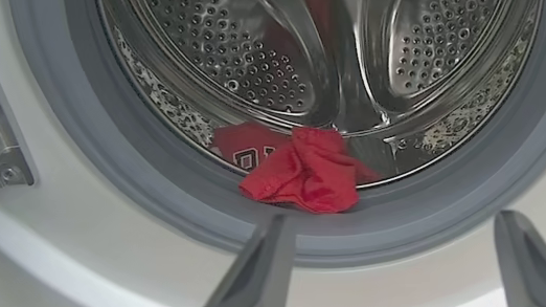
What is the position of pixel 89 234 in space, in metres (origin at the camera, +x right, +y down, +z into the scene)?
(-0.116, 0.053, 0.362)

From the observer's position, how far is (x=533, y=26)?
302mm

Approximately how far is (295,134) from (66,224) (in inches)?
6.31

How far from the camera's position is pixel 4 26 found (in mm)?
302

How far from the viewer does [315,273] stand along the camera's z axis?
0.38 m

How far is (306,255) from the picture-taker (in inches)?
14.49

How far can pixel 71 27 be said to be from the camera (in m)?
0.30

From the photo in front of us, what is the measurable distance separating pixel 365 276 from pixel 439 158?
4.08 inches

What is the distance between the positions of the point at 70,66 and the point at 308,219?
0.17 m

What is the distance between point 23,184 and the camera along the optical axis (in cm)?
34.6

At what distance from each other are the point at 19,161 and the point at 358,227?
0.21 m

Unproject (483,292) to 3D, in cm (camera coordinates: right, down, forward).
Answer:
(16.0, 10.7, 36.7)

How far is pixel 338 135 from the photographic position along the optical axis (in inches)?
15.21

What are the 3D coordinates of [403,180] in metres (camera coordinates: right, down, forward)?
(0.093, 0.019, 0.357)

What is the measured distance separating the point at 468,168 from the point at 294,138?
128 millimetres

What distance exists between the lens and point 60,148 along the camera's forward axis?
34.0cm

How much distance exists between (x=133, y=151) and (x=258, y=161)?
0.09m

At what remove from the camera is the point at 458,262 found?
36.0 cm
